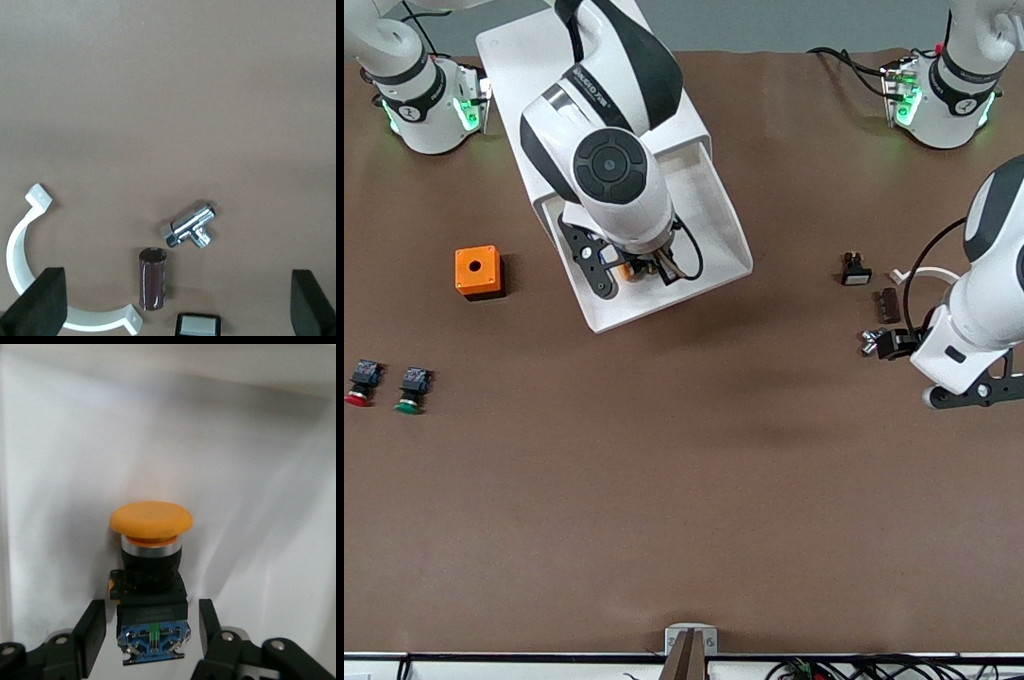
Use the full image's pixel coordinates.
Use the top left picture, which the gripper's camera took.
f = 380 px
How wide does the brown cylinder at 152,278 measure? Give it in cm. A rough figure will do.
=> I'd put it at 3 centimetres.
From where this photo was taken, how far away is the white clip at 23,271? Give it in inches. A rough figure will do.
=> I'd say 17 inches.
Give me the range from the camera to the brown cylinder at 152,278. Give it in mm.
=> It's roughly 402 millimetres from the lens.
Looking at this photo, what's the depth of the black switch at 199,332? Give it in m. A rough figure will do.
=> Roughly 0.42 metres.
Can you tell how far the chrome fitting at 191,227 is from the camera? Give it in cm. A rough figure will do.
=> 39 centimetres from the camera.
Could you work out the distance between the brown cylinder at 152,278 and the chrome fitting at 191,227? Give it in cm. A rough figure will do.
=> Looks like 7 centimetres.
